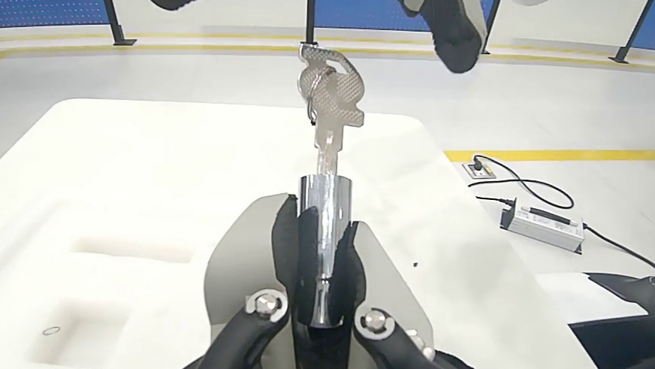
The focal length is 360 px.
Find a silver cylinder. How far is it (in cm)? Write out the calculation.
Location: (324, 194)
Edges: (322, 328), (326, 174)
Size in the image = √((326 − 322)² + (328 − 174)²) = 154 px
Actual size ≈ 4.8 cm
Depth = focal length × actual size ÷ size in the image = 360 × 4.8 ÷ 154 = 11.2 cm
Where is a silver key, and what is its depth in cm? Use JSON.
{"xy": [331, 92], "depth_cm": 13.1}
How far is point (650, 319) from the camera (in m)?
0.59
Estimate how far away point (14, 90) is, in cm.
196.3
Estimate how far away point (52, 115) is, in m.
0.51
